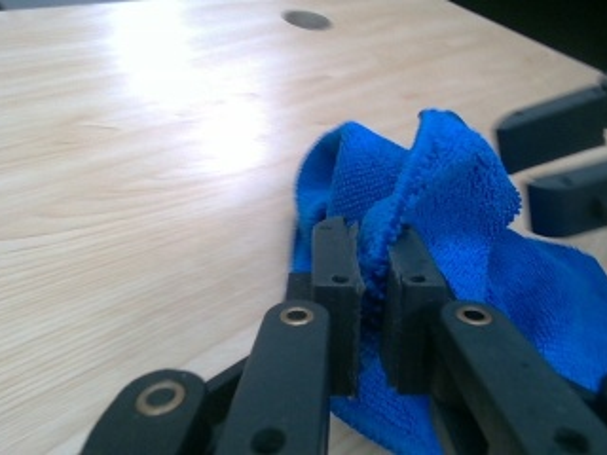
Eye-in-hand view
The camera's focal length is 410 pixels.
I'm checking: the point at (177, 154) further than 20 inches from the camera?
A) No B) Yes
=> A) No
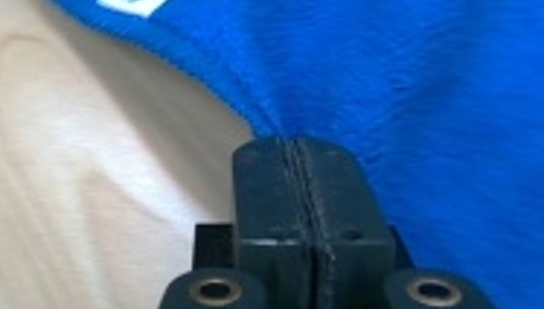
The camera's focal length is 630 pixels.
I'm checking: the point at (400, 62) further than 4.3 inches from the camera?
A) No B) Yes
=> B) Yes
